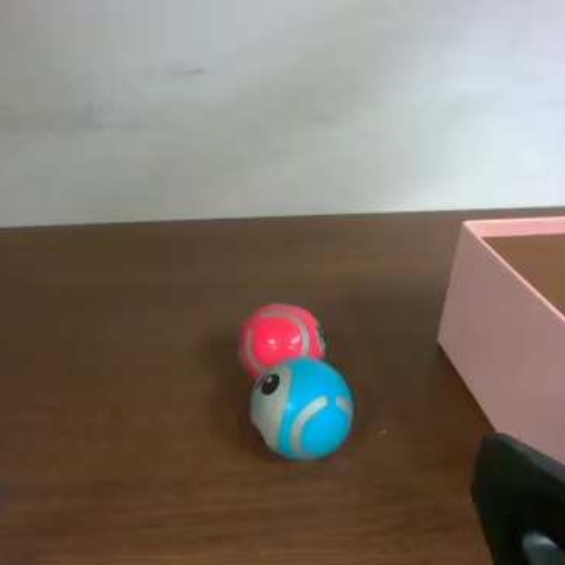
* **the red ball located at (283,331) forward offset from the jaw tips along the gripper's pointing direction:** 0.21 meters.
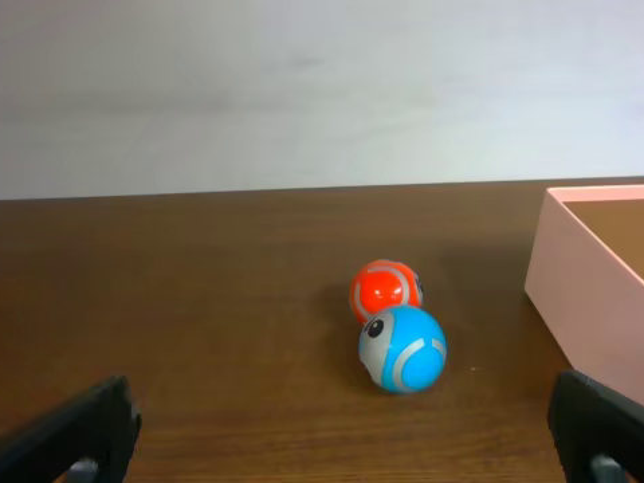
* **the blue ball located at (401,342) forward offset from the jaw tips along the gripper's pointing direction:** 0.15 meters.
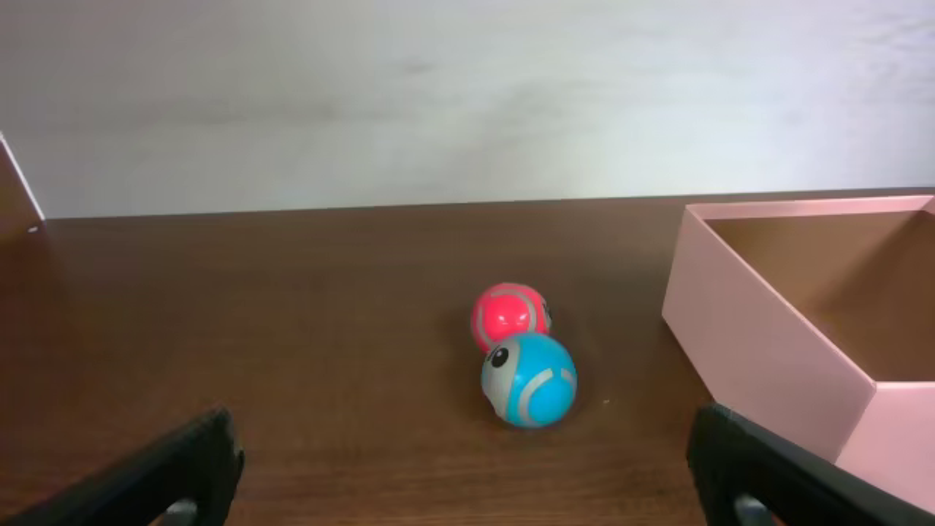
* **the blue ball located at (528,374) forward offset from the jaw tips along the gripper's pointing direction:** 0.15 meters.
